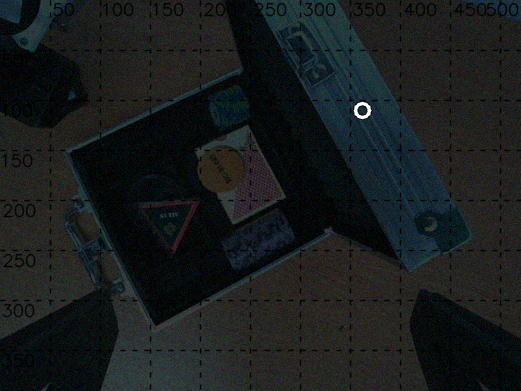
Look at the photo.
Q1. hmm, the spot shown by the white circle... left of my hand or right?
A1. Right

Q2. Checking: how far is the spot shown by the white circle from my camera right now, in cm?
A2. 13.3 cm

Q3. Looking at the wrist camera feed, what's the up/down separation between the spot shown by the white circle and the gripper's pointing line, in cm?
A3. Up: 4.6 cm

